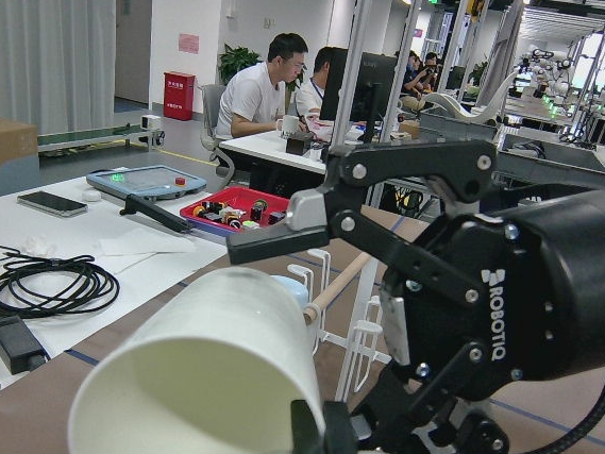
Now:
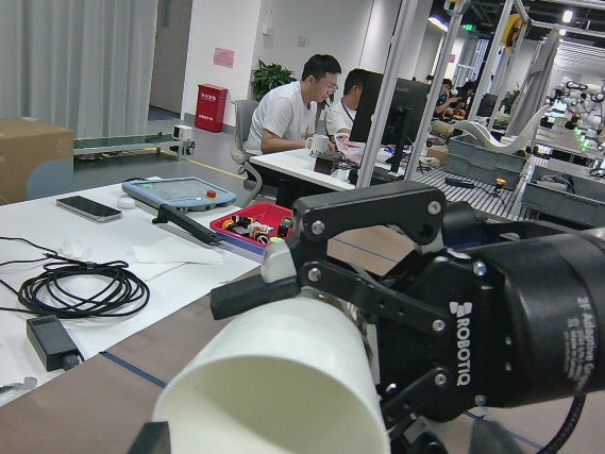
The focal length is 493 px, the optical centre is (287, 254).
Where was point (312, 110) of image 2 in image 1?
[280, 90]
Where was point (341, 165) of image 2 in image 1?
[313, 145]
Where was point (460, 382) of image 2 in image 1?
moved
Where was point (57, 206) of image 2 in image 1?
[19, 203]
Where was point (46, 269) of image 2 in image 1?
[7, 269]
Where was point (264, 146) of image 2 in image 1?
[233, 130]
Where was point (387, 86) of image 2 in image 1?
[352, 61]
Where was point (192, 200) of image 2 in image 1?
[161, 188]
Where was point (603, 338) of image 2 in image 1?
moved
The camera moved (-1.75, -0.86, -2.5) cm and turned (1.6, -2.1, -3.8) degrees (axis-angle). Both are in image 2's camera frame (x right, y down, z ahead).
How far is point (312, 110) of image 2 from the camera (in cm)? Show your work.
In image 1: (280, 90)
Lens distortion: small
Corrected for the turn = (280, 90) rotated by (-1.6, 2.1, 3.8) degrees = (308, 106)
Shift in x = 308 - 312 = -4 px, too small to triangulate
Depth by eye ~ 281.9 cm
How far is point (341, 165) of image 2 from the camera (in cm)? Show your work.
In image 1: (313, 145)
Lens distortion: small
Corrected for the turn = (313, 145) rotated by (-1.6, 2.1, 3.8) degrees = (338, 162)
Shift in x = 338 - 341 = -3 px, too small to triangulate
Depth by eye ~ 223.9 cm
